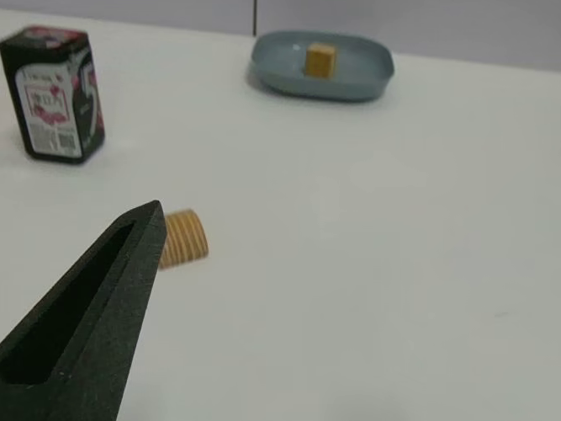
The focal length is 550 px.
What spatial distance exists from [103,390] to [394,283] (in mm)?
236

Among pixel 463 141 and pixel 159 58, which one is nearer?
pixel 463 141

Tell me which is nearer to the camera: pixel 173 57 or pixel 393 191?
pixel 393 191

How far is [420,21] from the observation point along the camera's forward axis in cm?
60.0

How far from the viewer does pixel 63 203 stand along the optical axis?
13.78 inches

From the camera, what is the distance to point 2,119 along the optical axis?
43.7 cm

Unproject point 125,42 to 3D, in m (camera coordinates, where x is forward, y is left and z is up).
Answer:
(0.591, 0.159, 0.174)

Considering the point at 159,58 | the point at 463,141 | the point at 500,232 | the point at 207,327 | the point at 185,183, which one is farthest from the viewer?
the point at 159,58

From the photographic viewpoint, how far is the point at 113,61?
0.55m

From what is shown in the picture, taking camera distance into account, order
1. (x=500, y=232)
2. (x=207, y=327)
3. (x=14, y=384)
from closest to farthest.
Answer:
(x=14, y=384), (x=207, y=327), (x=500, y=232)

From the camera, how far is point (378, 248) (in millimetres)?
328

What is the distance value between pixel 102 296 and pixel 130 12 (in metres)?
0.61

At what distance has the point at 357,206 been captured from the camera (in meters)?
0.36

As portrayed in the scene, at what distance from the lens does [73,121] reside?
0.37 m

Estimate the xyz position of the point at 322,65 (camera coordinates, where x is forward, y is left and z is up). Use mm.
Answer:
(527, -41, 138)

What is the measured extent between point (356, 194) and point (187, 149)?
0.430 ft

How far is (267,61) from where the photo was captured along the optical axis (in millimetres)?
550

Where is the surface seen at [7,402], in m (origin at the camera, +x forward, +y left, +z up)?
(0.071, 0.035, -0.024)

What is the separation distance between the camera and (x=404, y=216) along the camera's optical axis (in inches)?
14.04

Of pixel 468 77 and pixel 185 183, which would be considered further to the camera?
pixel 468 77

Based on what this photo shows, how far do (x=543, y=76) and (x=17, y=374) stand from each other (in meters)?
0.64

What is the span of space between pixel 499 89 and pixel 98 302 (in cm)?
55.1

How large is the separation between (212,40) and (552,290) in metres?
0.45
